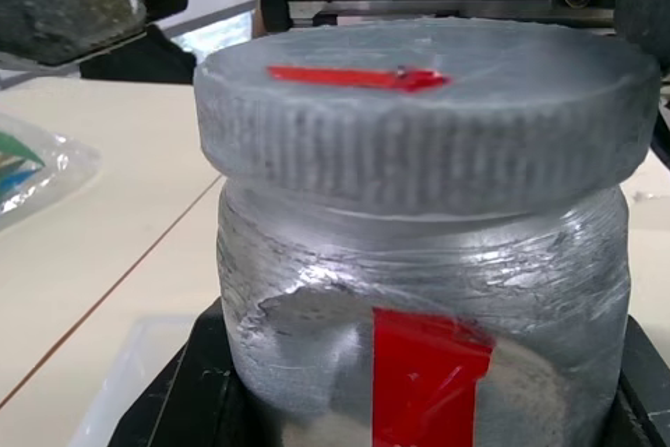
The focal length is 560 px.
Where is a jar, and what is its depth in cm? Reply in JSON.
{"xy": [426, 408], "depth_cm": 5.9}
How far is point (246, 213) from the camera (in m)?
0.06
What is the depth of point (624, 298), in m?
0.06
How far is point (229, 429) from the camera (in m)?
0.07
